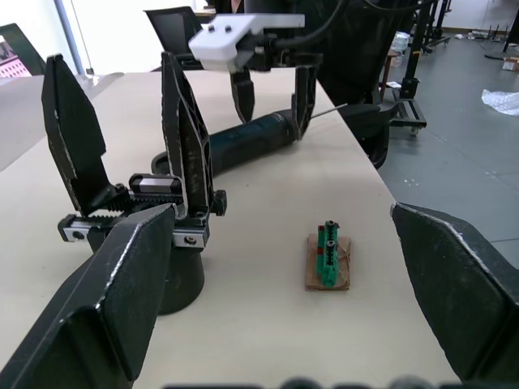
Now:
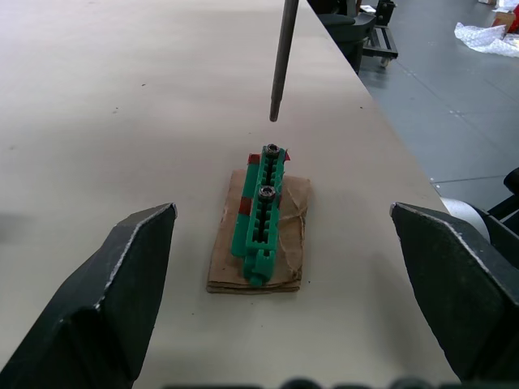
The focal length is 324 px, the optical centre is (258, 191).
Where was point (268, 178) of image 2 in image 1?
[330, 237]
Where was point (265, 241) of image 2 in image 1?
[332, 265]
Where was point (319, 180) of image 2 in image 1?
[355, 238]
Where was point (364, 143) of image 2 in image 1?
[381, 216]
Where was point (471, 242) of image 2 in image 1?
on the gripper
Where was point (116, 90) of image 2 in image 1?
[234, 190]
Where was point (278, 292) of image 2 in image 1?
[339, 291]
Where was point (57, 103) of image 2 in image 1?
hidden
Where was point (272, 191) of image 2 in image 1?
[333, 243]
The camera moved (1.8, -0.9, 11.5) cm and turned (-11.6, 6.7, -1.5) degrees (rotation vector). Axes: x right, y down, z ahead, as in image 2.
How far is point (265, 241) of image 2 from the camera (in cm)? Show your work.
Same point in image 1: (332, 265)
Lens distortion: small
Without the rotation = (332, 265) rotated by (11.6, -6.7, 1.5) degrees = (291, 199)
Parallax in y = 199 - 241 = -42 px
Pixels from centre = 199 - 191 = 8 px
Depth = (focal length * move down - pixels from centre * move ahead) / parallax = (324 * (-0.9) - 8 * 11.5) / (-42) = (-291.6 - 92) / (-42) = -383.6 / (-42) = 9.1 cm
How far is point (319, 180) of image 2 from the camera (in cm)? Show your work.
Same point in image 1: (355, 238)
Lens distortion: small
Without the rotation = (355, 238) rotated by (11.6, -6.7, 1.5) degrees = (314, 174)
Parallax in y = 174 - 180 = -6 px, too small to triangulate
Depth ≈ 12.7 cm
